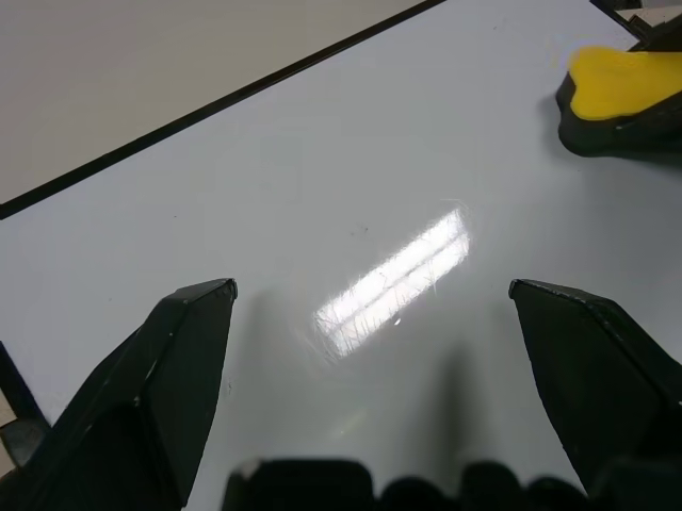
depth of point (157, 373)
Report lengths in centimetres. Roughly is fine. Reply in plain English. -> Close to 6 centimetres.
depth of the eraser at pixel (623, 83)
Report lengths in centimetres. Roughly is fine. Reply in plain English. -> Close to 15 centimetres.
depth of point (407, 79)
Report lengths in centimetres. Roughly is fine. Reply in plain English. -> Close to 17 centimetres.
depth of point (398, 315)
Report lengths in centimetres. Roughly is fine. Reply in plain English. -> Close to 13 centimetres.
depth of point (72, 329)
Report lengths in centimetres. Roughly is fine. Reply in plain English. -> Close to 12 centimetres.
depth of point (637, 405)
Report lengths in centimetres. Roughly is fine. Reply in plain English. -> Close to 6 centimetres.
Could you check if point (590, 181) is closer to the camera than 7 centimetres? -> No
